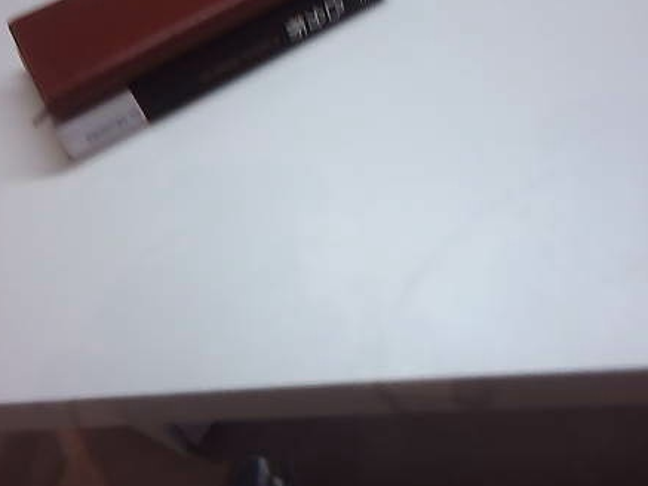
Give the depth of the spot at pixel <442, 108> relative to the camera. I need it in centimeters. Answer in JSON. -> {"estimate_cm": 37.2}
Give the depth of the spot at pixel <461, 97> relative to the camera. I need it in centimeters. Answer in JSON. -> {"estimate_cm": 37.4}
Give the depth of the spot at pixel <286, 353> relative to the camera. I need it in centimeters. Answer in JSON. -> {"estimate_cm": 28.7}
